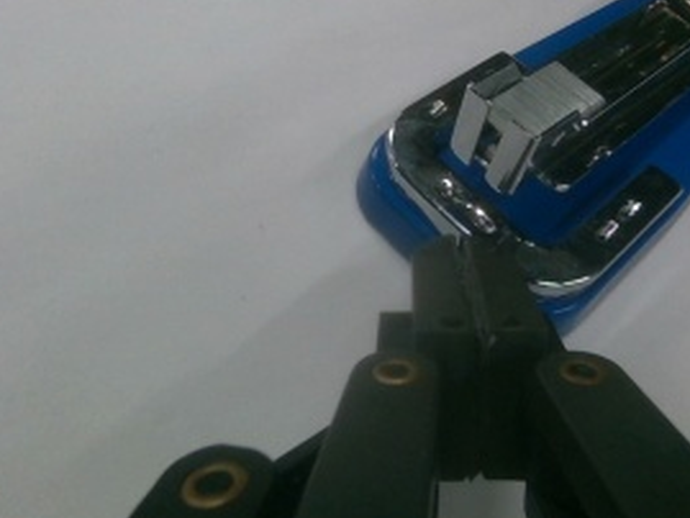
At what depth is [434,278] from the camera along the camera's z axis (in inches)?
3.26

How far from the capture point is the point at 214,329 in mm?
107

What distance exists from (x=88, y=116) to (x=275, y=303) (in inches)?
2.49

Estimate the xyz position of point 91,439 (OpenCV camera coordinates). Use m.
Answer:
(-0.042, 0.030, 0.097)

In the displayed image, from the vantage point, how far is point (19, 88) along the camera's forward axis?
134 mm

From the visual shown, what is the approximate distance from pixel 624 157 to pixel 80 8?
0.138 metres

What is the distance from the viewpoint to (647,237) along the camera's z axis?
0.113 metres

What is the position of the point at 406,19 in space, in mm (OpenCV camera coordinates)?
(18, -68, 155)

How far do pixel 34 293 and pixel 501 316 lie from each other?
86mm

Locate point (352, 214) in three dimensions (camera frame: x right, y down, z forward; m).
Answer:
(0.002, -0.010, 0.122)

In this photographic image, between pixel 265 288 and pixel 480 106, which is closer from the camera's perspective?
pixel 480 106

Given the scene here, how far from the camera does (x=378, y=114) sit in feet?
0.449

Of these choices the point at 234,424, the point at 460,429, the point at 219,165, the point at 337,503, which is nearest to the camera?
the point at 337,503

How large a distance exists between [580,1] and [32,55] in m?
0.153

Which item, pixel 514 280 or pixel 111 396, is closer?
pixel 514 280

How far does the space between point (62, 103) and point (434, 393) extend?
11.3cm

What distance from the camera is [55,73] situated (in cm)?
13.7

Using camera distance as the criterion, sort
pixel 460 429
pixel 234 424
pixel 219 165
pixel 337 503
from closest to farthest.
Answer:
1. pixel 337 503
2. pixel 460 429
3. pixel 234 424
4. pixel 219 165

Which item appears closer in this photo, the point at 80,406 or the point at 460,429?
the point at 460,429

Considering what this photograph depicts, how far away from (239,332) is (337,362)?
1.9 cm

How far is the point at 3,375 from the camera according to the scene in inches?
3.99

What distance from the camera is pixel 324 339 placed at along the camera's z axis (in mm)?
107

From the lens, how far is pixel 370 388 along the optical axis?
2.52 inches
